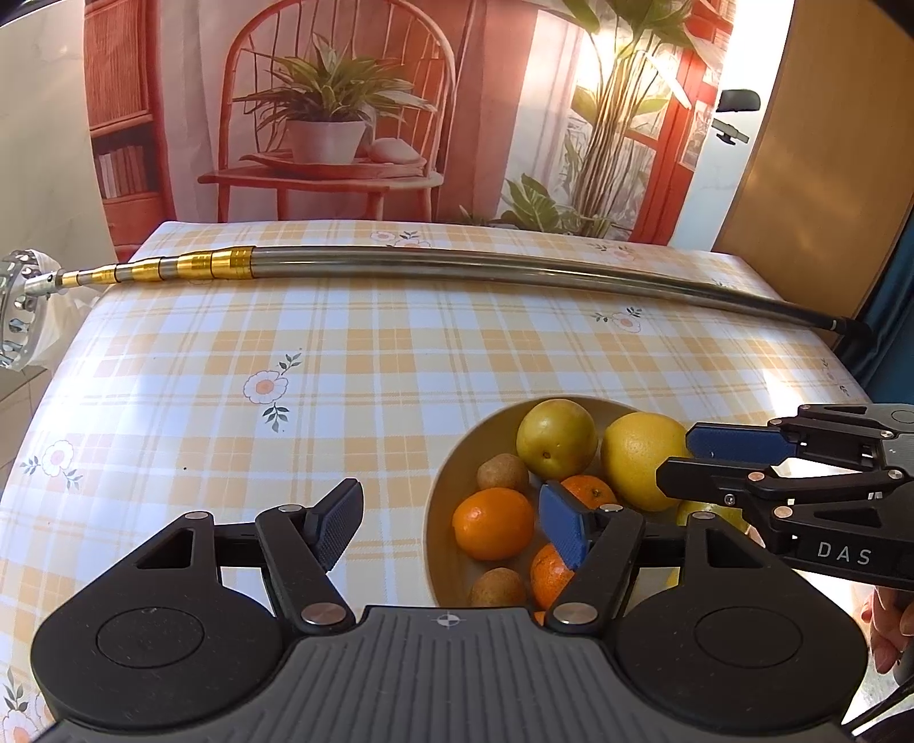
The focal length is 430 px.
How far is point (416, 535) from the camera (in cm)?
21.3
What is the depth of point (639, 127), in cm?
62.8
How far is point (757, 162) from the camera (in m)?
0.516
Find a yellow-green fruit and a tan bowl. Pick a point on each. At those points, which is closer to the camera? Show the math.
Yellow-green fruit: at (557, 437), depth ≈ 21.7 cm
Tan bowl: at (452, 571), depth ≈ 18.1 cm
Depths: 18.1 < 21.7
Closer to the camera: tan bowl
